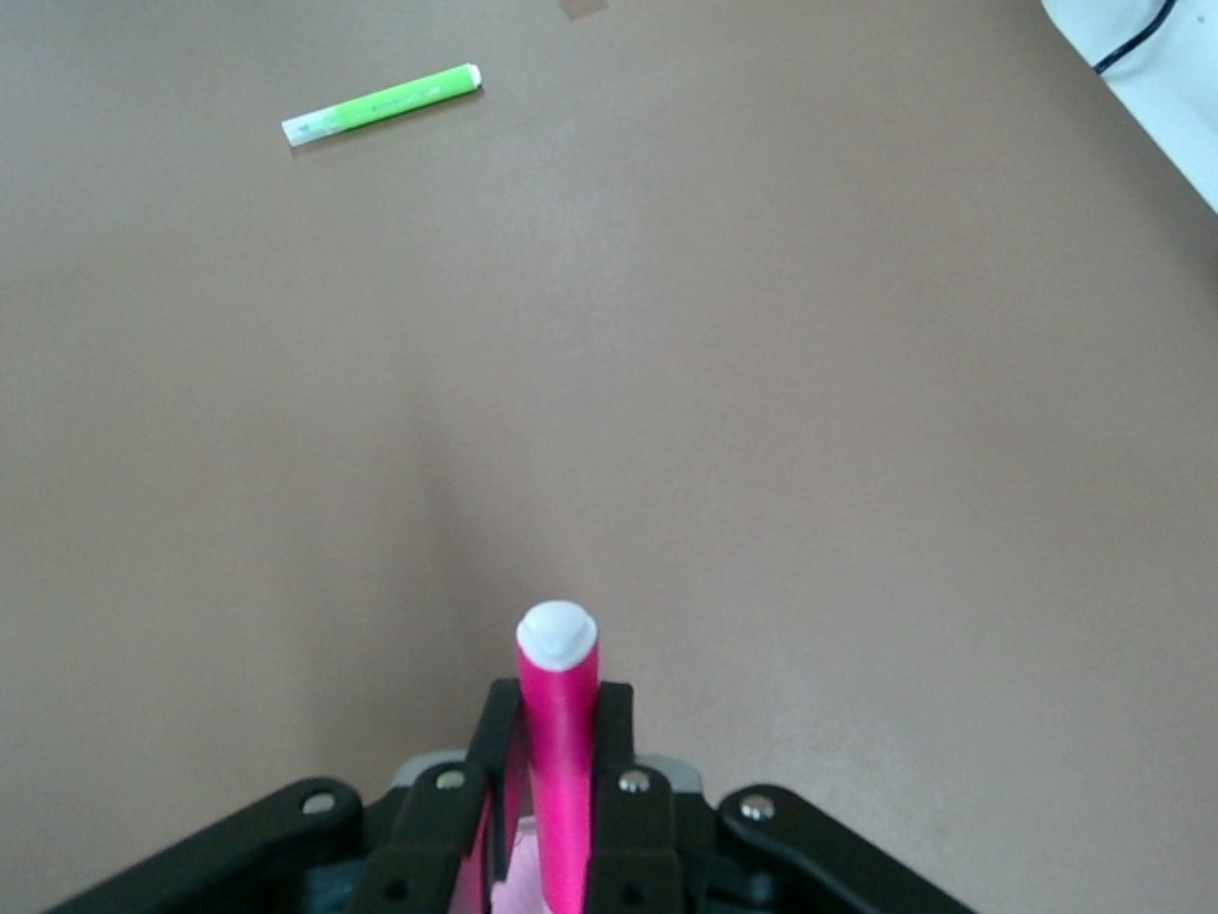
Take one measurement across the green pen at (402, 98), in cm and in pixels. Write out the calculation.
Actual span ≈ 13.0 cm
Edge pixels: (286, 134), (480, 74)
Span in pixels = √((480 - 286)² + (134 - 74)²) = 203 px
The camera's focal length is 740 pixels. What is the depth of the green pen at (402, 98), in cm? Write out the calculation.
Depth = focal length × actual span / span in pixels = 740 × 13.0 / 203 = 47.4 cm
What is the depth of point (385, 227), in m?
0.443
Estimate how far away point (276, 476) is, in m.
0.385
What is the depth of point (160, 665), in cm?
35.0
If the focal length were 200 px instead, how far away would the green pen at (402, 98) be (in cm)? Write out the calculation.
Depth = focal length × actual span / span in pixels = 200 × 13.0 / 203 = 12.8 cm
